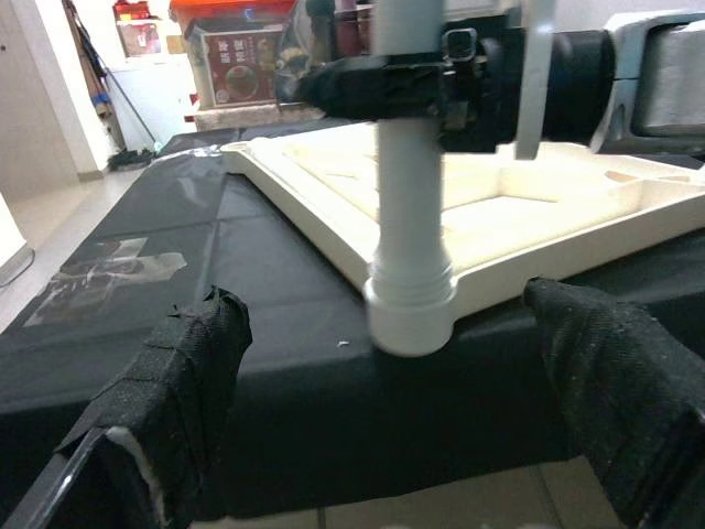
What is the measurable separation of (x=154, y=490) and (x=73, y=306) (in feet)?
1.180

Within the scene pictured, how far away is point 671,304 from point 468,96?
0.737 ft

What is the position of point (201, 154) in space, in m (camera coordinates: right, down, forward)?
(-0.275, -0.196, 0.807)

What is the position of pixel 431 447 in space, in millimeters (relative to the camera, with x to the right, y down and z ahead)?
(49, 116, 283)

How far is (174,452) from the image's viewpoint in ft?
0.223

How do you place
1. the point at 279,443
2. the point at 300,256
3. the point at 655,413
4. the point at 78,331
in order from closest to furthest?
the point at 655,413, the point at 279,443, the point at 78,331, the point at 300,256

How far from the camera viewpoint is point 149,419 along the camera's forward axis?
0.062 m

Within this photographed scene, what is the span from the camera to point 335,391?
26.9 cm

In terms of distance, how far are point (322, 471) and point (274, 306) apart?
121 mm

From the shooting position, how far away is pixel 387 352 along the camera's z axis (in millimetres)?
276

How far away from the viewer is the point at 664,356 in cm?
6.6

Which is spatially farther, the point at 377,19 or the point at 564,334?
the point at 377,19

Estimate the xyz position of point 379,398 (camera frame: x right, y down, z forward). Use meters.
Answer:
(0.015, 0.081, 0.271)

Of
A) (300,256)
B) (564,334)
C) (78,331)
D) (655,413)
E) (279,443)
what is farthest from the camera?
(300,256)

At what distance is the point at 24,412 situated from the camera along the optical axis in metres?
0.259

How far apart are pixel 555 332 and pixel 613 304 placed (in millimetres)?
15

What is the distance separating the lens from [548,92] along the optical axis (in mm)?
168

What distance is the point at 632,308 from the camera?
0.076m

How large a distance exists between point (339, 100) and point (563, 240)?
0.195 meters

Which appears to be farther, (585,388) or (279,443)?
(279,443)

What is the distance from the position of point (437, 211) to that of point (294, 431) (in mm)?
157

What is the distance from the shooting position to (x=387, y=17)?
0.171m

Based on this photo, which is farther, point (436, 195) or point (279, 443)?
point (279, 443)
